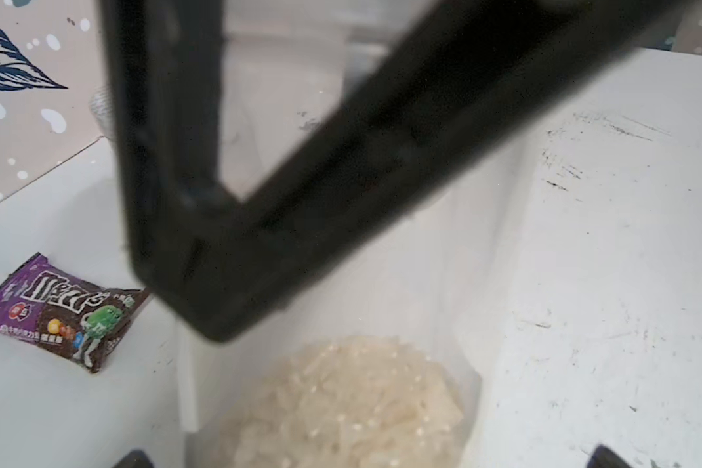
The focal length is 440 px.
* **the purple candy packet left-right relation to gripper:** Left.
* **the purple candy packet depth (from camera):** 11.2 inches.
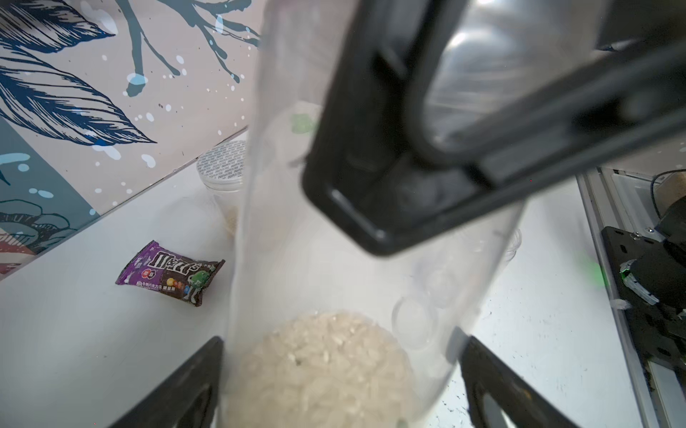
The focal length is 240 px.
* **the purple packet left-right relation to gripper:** Left.
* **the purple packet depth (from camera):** 11.8 inches.
